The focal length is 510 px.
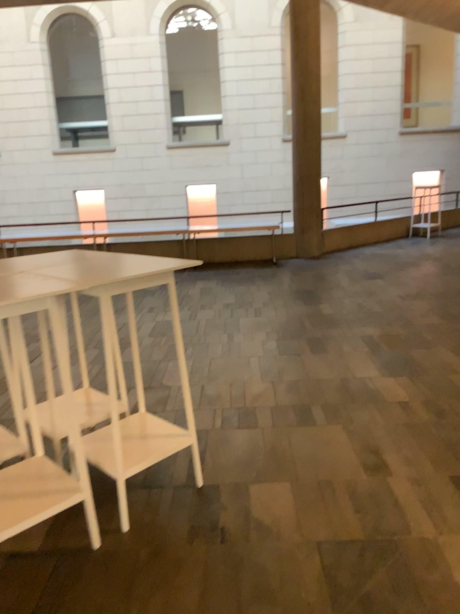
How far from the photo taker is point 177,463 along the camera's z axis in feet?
9.29

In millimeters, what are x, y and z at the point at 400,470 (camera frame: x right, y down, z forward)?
(913, 905, 2709)

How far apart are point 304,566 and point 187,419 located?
2.78 feet

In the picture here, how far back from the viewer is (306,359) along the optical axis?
176 inches

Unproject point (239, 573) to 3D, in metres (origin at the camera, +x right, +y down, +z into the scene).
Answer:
(0.04, 1.10, 2.06)

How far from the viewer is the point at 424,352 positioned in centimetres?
447

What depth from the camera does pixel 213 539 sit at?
226 cm

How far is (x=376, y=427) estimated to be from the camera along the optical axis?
3.20 m

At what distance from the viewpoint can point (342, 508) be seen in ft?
7.95

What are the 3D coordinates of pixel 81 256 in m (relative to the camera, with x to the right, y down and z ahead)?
(-0.73, -0.21, 2.50)

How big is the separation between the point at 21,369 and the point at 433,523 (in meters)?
2.07

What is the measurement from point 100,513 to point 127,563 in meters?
0.39

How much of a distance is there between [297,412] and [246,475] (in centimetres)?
84

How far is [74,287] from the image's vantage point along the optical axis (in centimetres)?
217

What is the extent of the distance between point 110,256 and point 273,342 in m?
2.66

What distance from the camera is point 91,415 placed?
2.93 metres

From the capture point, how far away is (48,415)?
2.88m

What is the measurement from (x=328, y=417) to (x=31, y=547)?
1.92 meters
